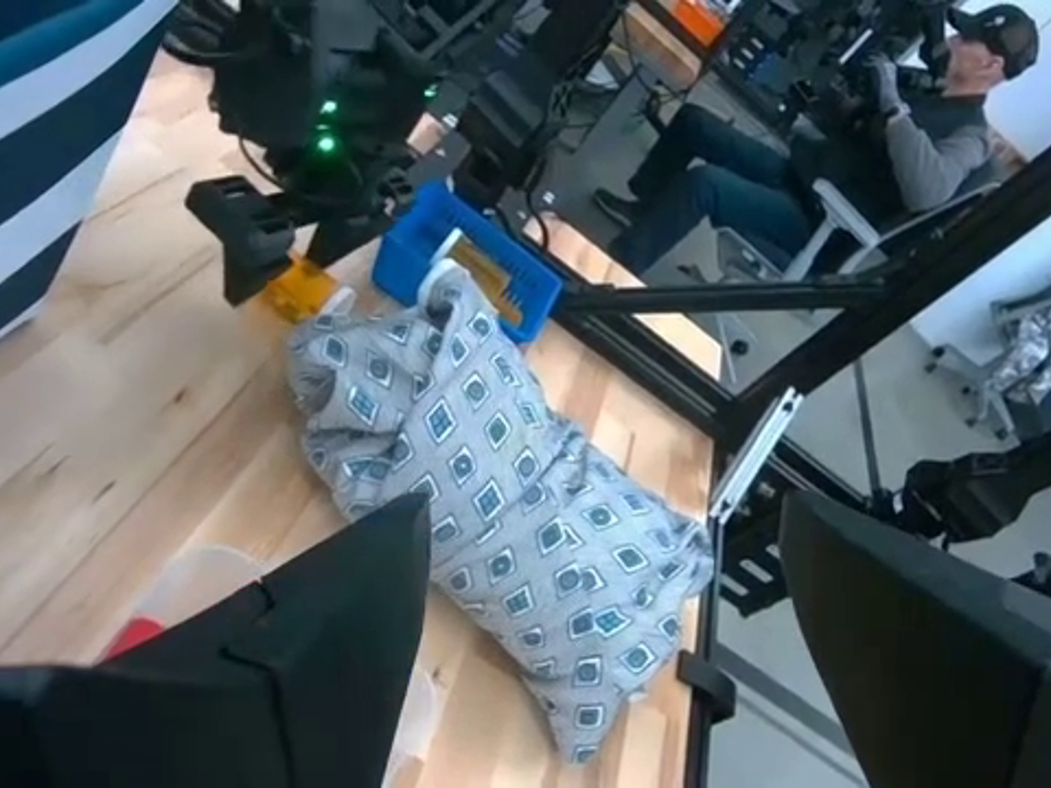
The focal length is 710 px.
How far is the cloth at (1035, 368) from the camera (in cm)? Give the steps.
Real size ≈ 52.1 cm
Opposite edges: (1024, 318), (1042, 397)
Size in the image = √((1042 - 1024)² + (397 - 318)²) = 81 px
Distance from the camera = focal length · real size / size in the image = 710 · 52.1 / 81 = 456.7 cm
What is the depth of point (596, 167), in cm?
306.2
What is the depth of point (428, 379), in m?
0.404
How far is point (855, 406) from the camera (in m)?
3.552
